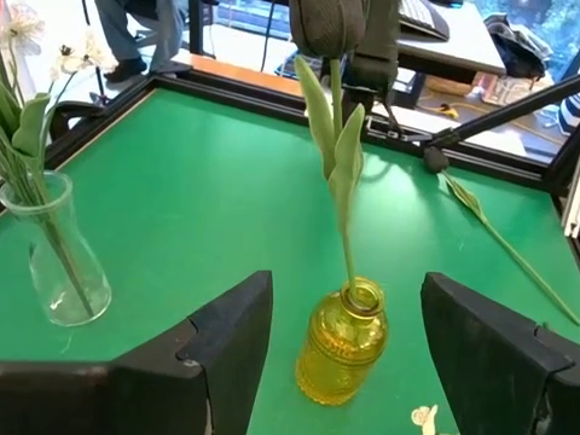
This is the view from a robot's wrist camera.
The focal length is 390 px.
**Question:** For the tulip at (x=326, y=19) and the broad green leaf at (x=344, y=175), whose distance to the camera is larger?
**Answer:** The farther one is the broad green leaf.

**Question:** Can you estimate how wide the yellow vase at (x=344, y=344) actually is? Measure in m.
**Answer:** That'd be about 0.057 m.

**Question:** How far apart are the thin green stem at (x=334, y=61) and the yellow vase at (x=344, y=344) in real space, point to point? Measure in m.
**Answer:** I'd say 0.195 m.

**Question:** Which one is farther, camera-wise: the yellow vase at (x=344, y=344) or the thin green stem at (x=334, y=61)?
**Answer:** The yellow vase is the more distant one.

